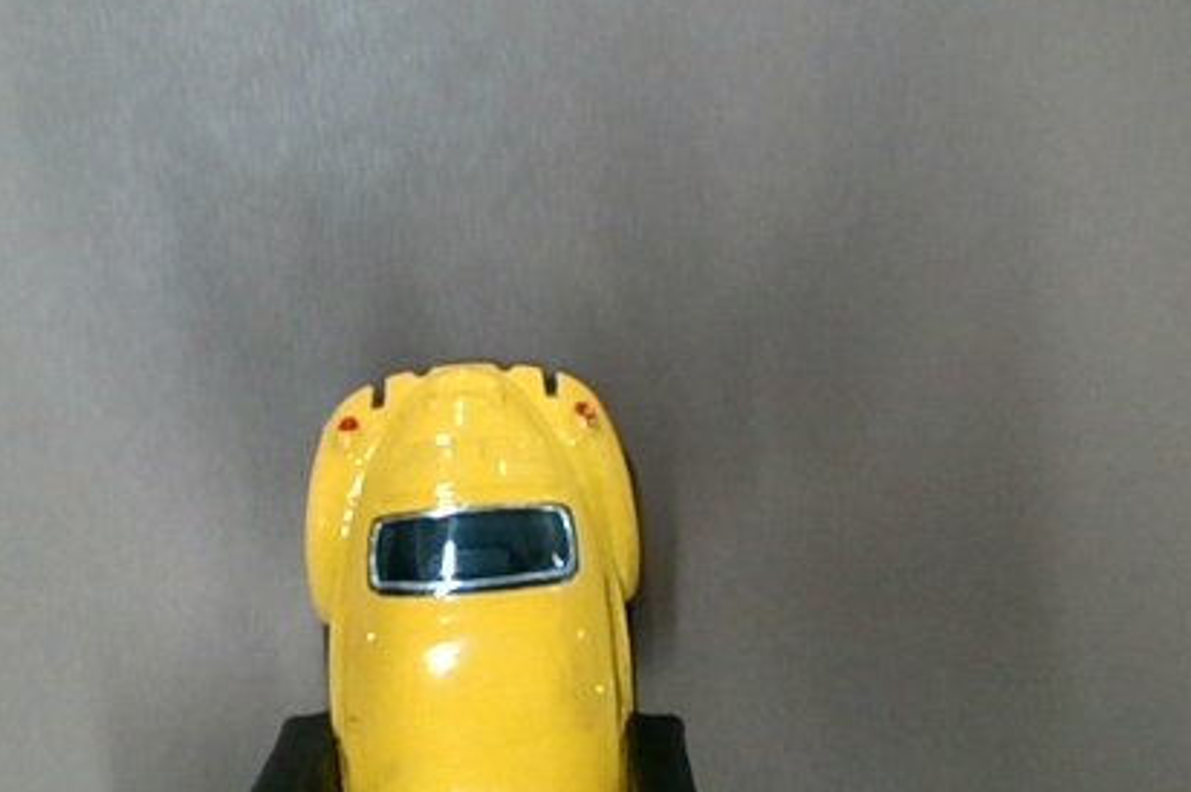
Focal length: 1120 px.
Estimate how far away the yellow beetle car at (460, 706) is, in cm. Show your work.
Actual size: about 3.9 cm
Endpoints: (330, 709), (630, 704)
Size in pixels = sqrt((630 - 330)^2 + (709 - 704)^2) = 300 px
Distance from the camera = focal length * actual size / size in pixels = 1120 * 3.9 / 300 = 14.6 cm
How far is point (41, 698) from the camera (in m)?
0.172
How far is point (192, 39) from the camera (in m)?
0.164
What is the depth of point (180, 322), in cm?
16.8
